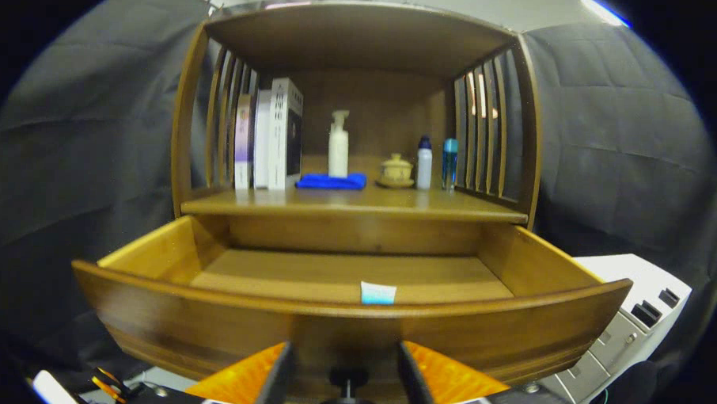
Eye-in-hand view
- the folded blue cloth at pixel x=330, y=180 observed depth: 535 millimetres
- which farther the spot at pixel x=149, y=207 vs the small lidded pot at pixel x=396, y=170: the spot at pixel x=149, y=207
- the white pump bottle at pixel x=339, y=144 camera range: 562 millimetres
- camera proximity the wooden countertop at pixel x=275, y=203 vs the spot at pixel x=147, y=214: the wooden countertop at pixel x=275, y=203
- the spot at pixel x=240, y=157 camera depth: 505 millimetres
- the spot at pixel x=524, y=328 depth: 121 millimetres
